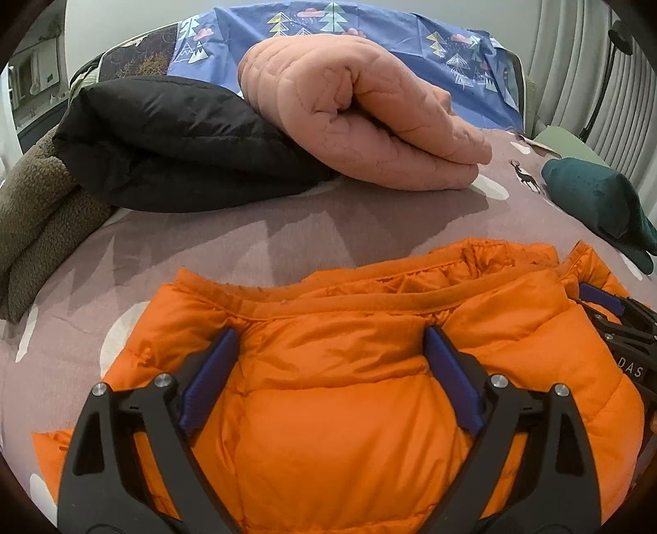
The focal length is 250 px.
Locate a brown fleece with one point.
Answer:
(37, 213)

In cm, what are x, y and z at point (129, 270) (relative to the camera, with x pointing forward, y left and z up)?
(15.0, 15.1, -0.8)

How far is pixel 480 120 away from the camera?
2.464 feet

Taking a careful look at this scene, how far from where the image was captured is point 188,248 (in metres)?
0.166

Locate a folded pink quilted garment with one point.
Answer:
[361, 123]

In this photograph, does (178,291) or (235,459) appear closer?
(235,459)

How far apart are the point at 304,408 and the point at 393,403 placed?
3.3 cm

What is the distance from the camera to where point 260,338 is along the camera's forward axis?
4.17 inches

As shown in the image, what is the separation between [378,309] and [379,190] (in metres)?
0.139

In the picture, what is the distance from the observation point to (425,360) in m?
0.100

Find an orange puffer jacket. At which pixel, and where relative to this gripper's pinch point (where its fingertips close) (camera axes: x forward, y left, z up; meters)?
[337,394], offset (-0.045, -0.004, -0.016)

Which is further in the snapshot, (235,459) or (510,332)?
(510,332)

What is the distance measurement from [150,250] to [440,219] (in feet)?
0.787

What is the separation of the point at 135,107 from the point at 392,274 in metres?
0.196

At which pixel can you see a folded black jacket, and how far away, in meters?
(173,143), 0.136 meters

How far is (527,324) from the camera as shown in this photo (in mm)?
91

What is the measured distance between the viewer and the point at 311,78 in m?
0.111

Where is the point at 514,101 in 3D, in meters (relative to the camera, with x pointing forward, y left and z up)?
(0.731, -0.849, 0.722)

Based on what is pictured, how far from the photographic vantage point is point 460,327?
0.105 meters

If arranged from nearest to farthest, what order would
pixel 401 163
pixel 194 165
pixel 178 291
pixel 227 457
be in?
pixel 227 457, pixel 178 291, pixel 194 165, pixel 401 163

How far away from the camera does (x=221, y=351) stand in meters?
0.091
